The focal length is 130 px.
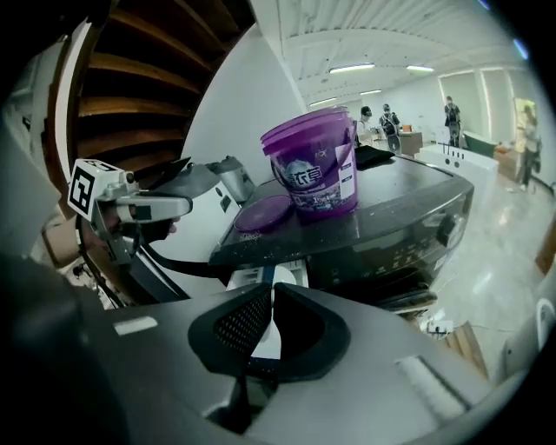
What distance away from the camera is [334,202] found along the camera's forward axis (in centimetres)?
20.6

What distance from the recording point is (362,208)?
0.207m

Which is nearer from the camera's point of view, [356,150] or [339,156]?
[339,156]

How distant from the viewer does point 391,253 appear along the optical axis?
0.160 metres

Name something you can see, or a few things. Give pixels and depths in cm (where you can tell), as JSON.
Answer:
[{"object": "drawer", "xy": [261, 279]}, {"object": "bucket", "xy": [314, 165], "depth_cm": 17.4}]

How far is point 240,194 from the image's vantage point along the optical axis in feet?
3.635

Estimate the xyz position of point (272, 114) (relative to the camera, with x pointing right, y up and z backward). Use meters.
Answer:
(-0.035, 1.101, -1.179)

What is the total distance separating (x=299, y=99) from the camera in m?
1.196

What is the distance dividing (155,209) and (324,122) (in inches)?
9.58

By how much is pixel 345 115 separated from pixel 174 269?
687mm

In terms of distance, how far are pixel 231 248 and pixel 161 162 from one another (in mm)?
1619

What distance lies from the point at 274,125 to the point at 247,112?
324 mm

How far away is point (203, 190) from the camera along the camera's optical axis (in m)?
0.483

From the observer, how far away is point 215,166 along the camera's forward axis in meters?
1.003

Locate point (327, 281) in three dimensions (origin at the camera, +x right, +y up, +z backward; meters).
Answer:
(0.088, -0.106, -0.200)

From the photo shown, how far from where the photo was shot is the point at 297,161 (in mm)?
179

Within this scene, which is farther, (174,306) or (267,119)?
(267,119)

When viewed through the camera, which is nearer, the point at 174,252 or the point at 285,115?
the point at 174,252
